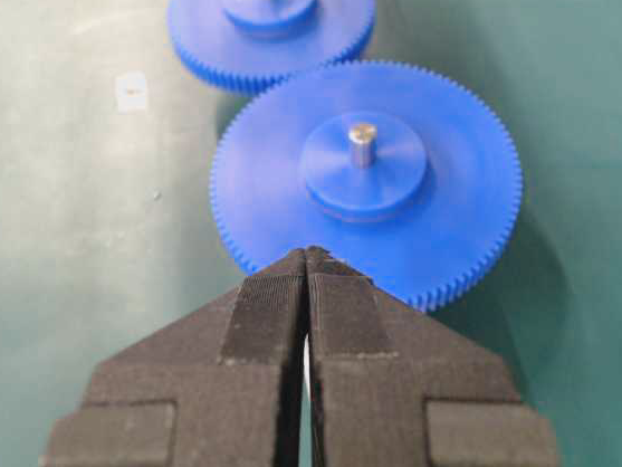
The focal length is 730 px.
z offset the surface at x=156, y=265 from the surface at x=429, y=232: 6.2 cm
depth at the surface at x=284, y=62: 40.1 cm
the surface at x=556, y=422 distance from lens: 33.2 cm
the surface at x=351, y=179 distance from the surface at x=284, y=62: 9.7 cm
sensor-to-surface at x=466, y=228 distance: 33.2 cm
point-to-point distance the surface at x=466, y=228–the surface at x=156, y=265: 16.9 cm
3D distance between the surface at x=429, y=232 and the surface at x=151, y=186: 17.7 cm
